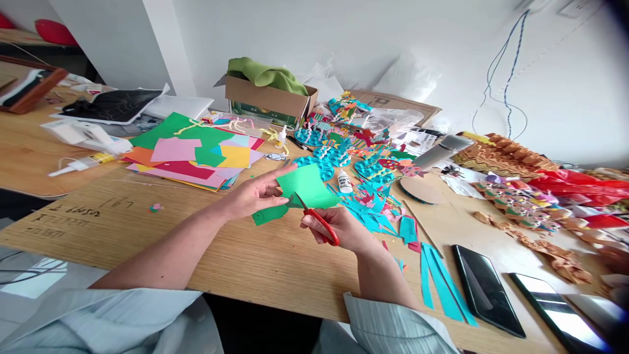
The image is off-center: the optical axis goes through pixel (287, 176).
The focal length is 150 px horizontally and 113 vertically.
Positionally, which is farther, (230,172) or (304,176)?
(230,172)

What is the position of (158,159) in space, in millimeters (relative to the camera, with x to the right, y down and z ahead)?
(-320, -57, 383)

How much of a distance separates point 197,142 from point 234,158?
0.448 ft

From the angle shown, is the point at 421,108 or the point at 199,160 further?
the point at 421,108

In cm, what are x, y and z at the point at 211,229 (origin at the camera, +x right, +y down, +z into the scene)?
(-10.9, 10.0, 22.0)

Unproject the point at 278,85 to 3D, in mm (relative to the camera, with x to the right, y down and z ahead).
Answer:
(-30, -417, 534)

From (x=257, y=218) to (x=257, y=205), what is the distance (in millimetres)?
55

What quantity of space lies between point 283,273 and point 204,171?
13.14 inches

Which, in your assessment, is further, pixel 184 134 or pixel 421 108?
pixel 421 108

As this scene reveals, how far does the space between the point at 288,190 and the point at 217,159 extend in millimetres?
269

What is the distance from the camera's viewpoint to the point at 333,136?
507 mm

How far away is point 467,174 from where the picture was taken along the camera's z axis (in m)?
0.720

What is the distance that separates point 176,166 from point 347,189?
1.484ft

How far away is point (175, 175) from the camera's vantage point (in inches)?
14.13

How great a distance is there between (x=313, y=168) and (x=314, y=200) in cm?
9.9

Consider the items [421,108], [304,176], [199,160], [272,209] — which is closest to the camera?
[272,209]

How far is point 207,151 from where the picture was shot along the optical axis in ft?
1.469

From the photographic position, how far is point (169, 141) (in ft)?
1.450

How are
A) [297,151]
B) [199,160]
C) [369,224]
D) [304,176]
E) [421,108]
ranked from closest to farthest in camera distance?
[304,176]
[369,224]
[199,160]
[297,151]
[421,108]

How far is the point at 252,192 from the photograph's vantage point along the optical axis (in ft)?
0.776

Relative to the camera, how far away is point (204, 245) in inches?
8.86

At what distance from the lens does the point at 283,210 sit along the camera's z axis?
26.3cm

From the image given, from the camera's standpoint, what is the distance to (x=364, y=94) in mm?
832
